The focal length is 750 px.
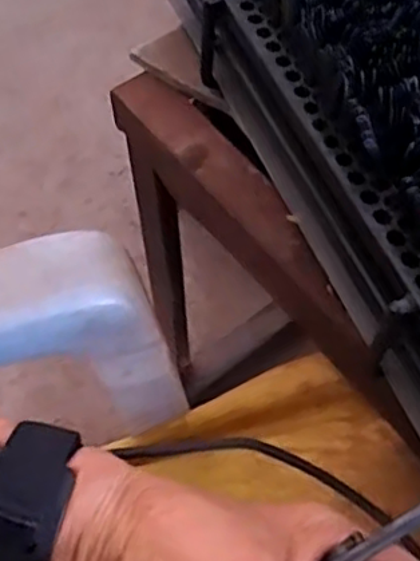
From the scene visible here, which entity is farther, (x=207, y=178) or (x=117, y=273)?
(x=207, y=178)

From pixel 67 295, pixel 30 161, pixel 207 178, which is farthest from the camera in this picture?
pixel 30 161

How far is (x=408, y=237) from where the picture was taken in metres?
0.326

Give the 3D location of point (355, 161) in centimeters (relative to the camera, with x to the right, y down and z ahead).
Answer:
(6.7, -5.6, 34.6)

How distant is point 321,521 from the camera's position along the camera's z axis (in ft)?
0.894

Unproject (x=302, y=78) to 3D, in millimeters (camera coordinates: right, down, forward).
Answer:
(47, -103, 372)

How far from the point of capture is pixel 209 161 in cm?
46.6

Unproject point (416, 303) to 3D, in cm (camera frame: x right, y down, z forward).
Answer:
(8.3, 0.8, 31.0)

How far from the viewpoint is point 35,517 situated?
26.2cm

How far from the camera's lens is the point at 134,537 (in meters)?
0.262

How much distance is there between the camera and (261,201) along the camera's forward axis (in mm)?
457

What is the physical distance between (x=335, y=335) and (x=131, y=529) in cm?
20.0

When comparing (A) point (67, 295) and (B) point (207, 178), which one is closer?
(A) point (67, 295)

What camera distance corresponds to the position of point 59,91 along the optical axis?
110.8cm

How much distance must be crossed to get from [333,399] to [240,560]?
8.71 inches

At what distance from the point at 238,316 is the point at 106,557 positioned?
713 millimetres

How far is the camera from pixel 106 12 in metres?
1.206

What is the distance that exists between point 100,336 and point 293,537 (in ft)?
0.445

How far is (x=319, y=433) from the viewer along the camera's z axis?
0.430 metres

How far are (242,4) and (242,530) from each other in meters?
0.270

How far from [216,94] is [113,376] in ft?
0.643

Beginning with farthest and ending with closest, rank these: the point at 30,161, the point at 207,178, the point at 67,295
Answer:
the point at 30,161 > the point at 207,178 > the point at 67,295
